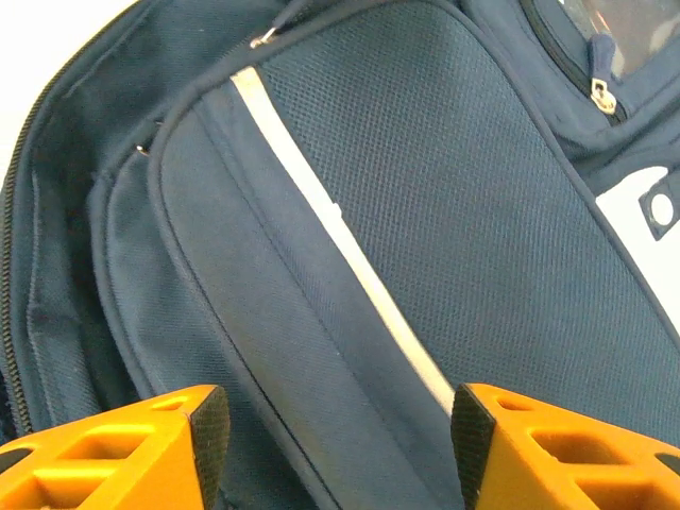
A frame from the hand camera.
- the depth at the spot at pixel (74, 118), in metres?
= 0.143
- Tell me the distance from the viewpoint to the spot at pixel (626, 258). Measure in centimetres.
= 17.9
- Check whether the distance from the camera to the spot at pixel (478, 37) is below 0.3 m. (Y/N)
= Y
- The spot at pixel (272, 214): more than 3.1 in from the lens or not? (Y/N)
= Y
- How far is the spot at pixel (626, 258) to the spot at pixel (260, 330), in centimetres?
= 15.7
